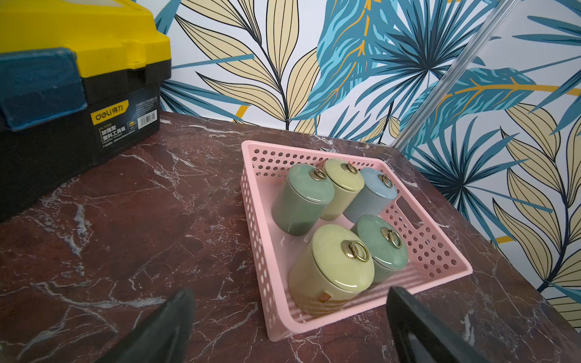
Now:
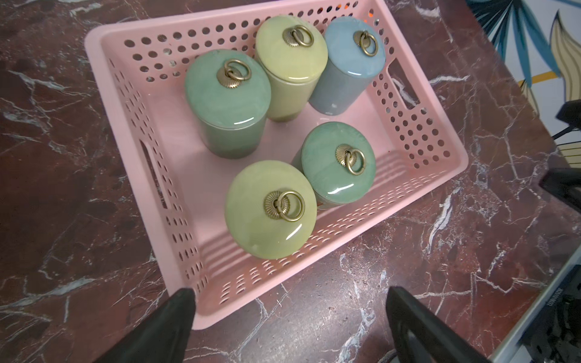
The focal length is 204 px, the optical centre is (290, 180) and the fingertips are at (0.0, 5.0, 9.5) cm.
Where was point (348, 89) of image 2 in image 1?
[374, 206]
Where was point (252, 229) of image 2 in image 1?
[333, 261]
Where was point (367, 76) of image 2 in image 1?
[388, 198]
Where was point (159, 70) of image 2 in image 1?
[266, 170]
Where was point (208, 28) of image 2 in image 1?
[296, 155]
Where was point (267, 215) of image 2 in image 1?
[344, 253]
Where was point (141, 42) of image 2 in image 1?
[262, 152]
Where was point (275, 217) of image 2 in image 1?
[350, 255]
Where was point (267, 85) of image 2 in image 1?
[332, 186]
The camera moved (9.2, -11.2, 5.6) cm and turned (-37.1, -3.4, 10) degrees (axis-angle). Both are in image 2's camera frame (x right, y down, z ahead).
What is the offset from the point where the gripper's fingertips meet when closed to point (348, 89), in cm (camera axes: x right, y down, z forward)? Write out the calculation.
In image 1: (374, 206)
Lens distortion: small, but non-square pixels can throw off triangulation
Estimated depth ≈ 25.4 cm
Right of the camera ≈ 7.3 cm
Down from the camera ≈ -10.6 cm
Offset = (right, down, depth) − fingertips = (7.3, -10.6, 25.4) − (0.0, 5.0, 9.5) = (7.3, -15.6, 15.9) cm
Is that point where the fingertips would close? no
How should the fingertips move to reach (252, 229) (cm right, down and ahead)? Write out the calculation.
In image 1: (333, 261)
Lens distortion: small
Corrected for the turn = (333, 261) rotated by (37.1, 3.4, -10) degrees = (346, 115)
Parallax in y = 115 − 229 = -114 px
Pixels from centre = 115 − 180 = -65 px
Depth = (focal length × move down − pixels from centre × move ahead) ÷ parallax = (204 × (-11.2) − (-65) × 5.6) ÷ (-114) = (-2284.8 − (-364)) ÷ (-114) = -1920.8 ÷ (-114) = 16.8 cm
Right of the camera ≈ -3.1 cm
Down from the camera ≈ 3.8 cm
Offset = (right, down, depth) − fingertips = (-3.1, 3.8, 16.8) − (0.0, 5.0, 9.5) = (-3.1, -1.2, 7.3) cm
Is that point where the fingertips would close? no
